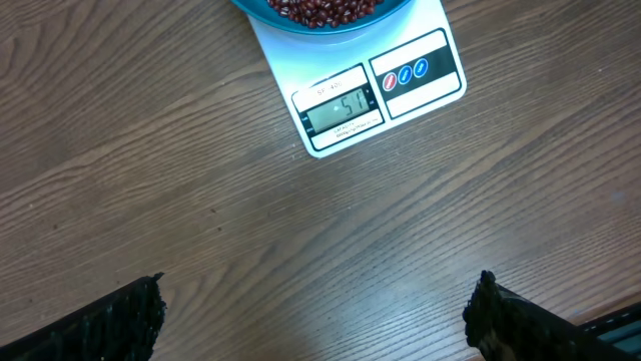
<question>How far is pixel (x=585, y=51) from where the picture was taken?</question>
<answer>29.1 cm.</answer>
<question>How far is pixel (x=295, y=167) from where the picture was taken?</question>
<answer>31.2 cm.</answer>
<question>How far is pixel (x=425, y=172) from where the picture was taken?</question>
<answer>30.9 cm.</answer>
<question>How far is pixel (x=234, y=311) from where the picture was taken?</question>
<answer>33.3 cm.</answer>
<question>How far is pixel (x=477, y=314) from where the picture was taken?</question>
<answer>9.9 cm.</answer>
